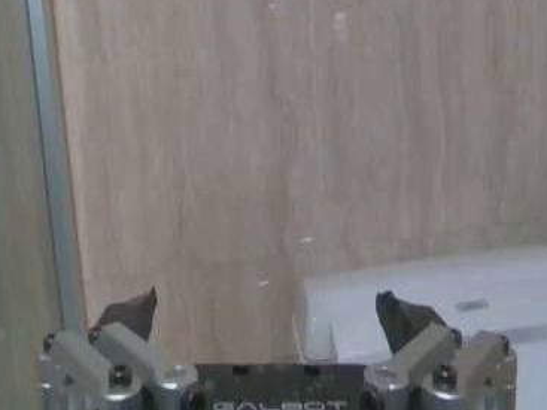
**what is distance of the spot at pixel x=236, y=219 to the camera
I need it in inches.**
Looks like 34.3 inches.

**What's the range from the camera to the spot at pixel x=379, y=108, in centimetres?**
The depth is 86.7 centimetres.

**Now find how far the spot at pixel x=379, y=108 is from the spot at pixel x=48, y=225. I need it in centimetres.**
That's roughly 59.7 centimetres.

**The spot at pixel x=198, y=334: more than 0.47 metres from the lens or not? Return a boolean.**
true

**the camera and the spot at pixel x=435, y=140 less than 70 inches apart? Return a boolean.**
true

